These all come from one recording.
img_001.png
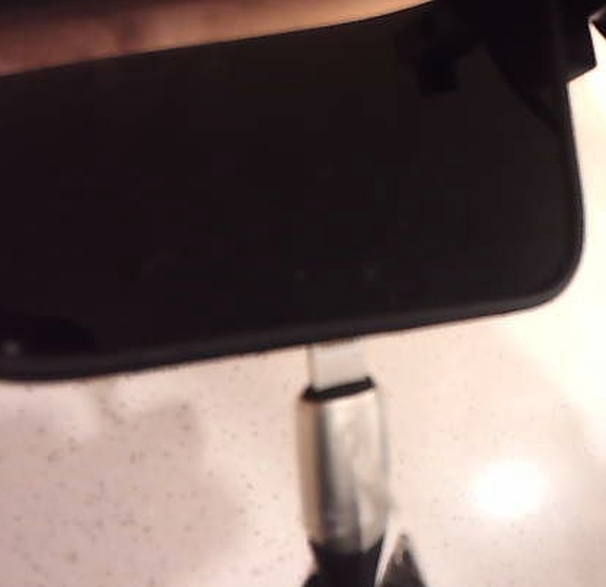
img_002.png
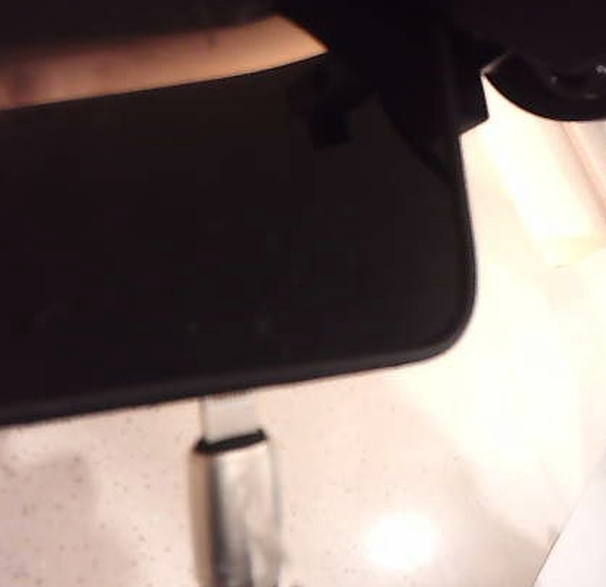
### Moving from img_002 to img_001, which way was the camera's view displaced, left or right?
Left

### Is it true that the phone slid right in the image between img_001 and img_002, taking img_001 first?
No

